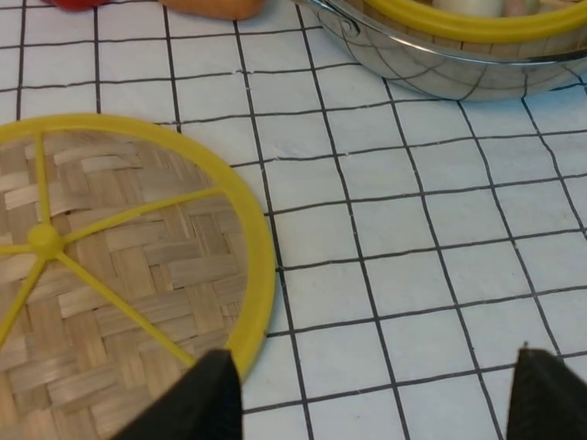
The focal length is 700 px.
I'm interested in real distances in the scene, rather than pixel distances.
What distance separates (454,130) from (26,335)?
0.927 ft

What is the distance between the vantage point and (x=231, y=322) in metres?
0.357

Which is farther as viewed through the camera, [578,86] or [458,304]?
[578,86]

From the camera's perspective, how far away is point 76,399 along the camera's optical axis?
0.329 metres

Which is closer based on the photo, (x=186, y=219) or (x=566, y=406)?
(x=566, y=406)

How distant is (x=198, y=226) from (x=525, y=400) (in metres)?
0.293

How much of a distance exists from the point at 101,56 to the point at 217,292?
20.8 cm

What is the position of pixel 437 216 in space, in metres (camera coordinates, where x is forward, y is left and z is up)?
(0.419, -0.088, 0.002)

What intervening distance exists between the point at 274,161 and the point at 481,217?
133 millimetres

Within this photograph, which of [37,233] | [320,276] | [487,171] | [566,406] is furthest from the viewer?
[487,171]

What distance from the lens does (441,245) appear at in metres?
0.408

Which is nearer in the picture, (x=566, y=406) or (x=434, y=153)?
(x=566, y=406)

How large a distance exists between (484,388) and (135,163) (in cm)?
22.9

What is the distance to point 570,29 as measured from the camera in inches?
16.89

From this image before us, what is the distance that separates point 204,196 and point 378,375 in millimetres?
138

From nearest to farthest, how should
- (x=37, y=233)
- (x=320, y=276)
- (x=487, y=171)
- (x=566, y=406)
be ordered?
1. (x=566, y=406)
2. (x=37, y=233)
3. (x=320, y=276)
4. (x=487, y=171)

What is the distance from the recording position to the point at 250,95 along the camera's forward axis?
46.9 cm

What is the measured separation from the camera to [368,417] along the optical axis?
1.148 feet

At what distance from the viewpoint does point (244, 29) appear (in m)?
0.503

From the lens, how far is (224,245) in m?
0.380

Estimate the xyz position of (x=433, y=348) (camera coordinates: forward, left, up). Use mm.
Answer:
(371, -75, -70)

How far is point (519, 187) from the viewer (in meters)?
0.434

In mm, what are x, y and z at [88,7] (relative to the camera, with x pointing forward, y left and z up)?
(504, 140, 147)
